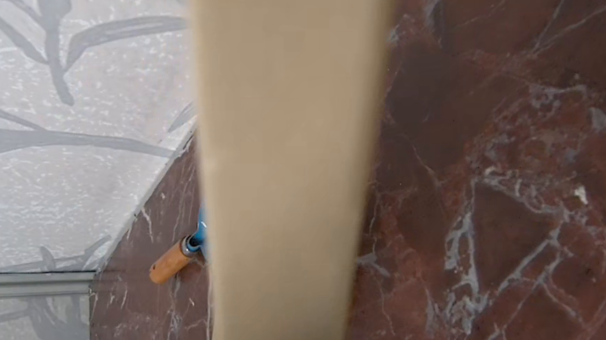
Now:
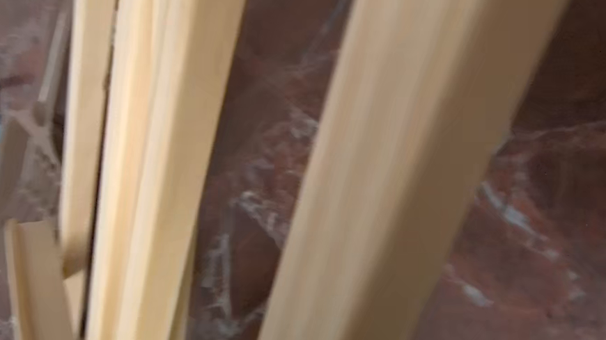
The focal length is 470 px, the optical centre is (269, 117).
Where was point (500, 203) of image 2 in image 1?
out of view
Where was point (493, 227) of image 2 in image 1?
out of view
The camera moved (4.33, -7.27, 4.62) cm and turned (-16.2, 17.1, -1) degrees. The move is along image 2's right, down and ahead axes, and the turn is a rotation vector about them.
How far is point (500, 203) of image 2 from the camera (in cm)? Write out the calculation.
Match in image 1: out of view, so can't triangulate
Depth ≈ 13.5 cm
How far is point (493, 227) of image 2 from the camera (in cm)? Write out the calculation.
Match in image 1: out of view, so can't triangulate
Depth ≈ 13.6 cm
